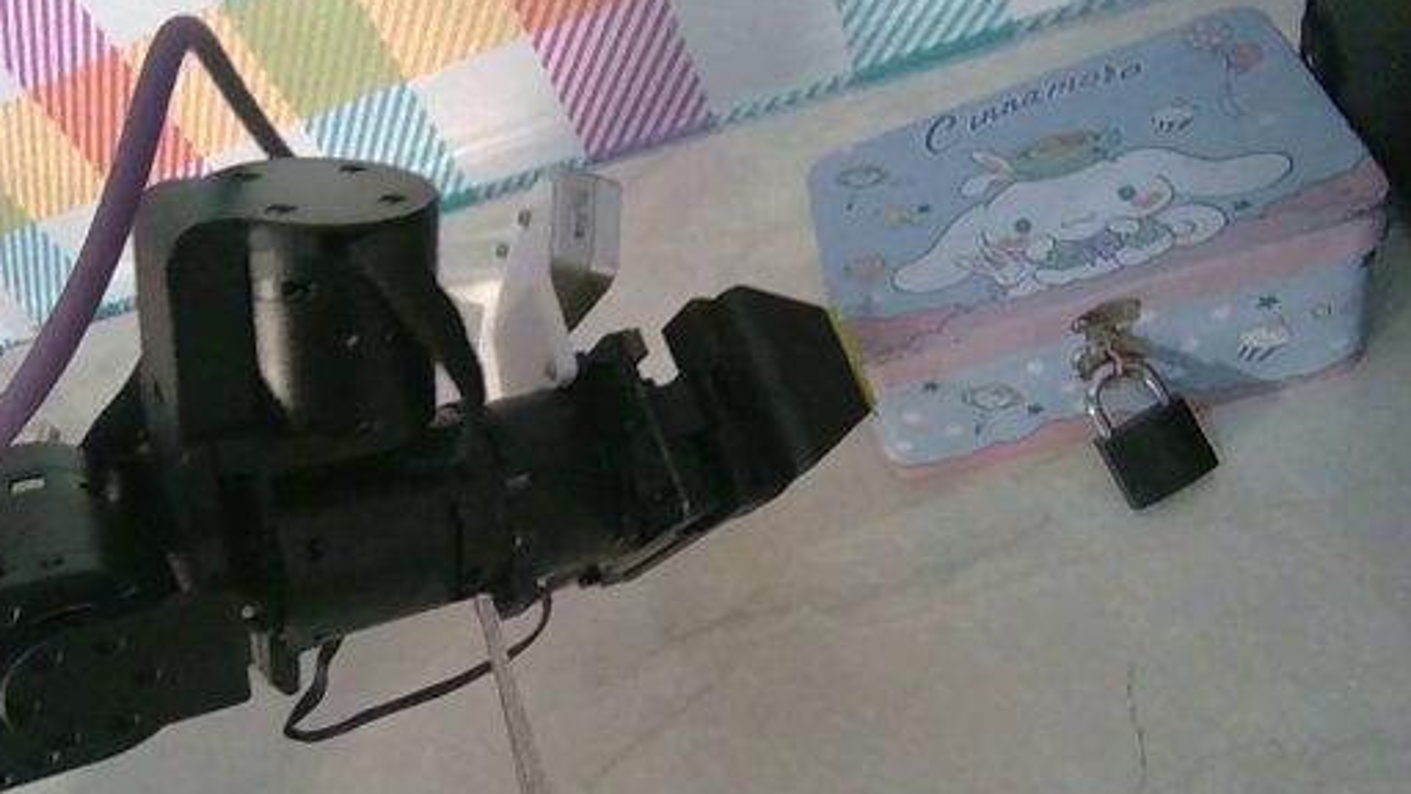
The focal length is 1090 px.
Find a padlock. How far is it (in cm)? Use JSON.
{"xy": [1161, 450], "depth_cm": 37.5}
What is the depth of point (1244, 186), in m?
0.36
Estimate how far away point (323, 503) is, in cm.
26.4
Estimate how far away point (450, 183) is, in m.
0.74
